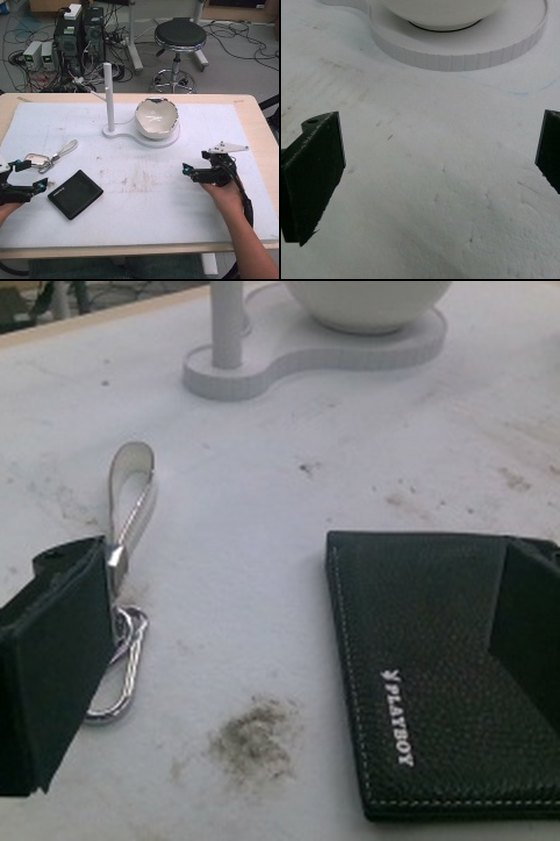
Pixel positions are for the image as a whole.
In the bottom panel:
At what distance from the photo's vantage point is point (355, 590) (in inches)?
7.73

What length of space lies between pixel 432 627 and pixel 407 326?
0.305m

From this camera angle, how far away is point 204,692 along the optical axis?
17.5 cm

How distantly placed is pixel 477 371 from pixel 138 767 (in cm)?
36.4

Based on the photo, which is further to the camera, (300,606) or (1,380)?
(1,380)

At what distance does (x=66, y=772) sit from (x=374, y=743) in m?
0.094

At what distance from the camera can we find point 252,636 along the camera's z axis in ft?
0.637

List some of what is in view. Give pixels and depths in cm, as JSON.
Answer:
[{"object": "wallet", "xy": [472, 666], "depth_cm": 17.5}]

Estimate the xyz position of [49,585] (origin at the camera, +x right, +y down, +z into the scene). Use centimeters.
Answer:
(-3.7, 0.4, 8.0)

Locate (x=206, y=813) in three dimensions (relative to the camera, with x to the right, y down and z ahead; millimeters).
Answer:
(-22, 74, 147)

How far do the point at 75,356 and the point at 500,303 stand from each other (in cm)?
41.1

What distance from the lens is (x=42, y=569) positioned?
8.7 centimetres

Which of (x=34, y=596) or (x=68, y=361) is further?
(x=68, y=361)

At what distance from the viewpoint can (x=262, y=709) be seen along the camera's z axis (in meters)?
0.173

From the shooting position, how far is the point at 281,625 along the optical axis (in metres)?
0.200

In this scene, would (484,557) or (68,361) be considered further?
(68,361)

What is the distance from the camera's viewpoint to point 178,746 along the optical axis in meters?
0.161

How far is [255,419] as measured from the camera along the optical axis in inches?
12.19
